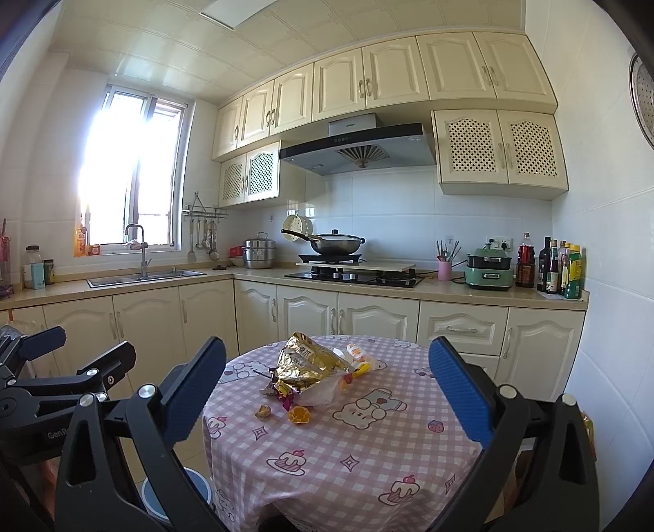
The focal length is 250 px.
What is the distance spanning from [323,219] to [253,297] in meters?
0.80

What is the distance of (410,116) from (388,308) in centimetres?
110.4

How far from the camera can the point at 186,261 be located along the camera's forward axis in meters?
1.89

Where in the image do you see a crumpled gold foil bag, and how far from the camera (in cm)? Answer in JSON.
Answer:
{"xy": [305, 362], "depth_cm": 38.6}

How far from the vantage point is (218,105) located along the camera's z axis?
193.6 cm

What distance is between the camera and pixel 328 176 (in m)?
1.89

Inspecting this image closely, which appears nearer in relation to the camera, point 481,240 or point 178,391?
point 178,391

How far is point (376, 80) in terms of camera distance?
117.9 cm

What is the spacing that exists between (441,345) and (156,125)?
8.184 feet

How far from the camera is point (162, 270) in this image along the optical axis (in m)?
1.68

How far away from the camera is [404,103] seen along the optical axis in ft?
3.69

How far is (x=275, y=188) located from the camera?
176.4 cm

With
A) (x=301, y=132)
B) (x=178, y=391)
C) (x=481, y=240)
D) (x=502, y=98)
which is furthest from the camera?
(x=301, y=132)

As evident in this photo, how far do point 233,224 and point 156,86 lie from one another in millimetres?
1556

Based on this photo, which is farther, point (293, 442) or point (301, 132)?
point (301, 132)

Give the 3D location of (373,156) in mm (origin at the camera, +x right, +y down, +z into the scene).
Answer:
(292, -673, 1439)

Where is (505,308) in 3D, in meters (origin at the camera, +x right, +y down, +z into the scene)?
(0.742, 0.176, 0.849)

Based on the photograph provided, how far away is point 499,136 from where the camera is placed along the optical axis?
981 mm
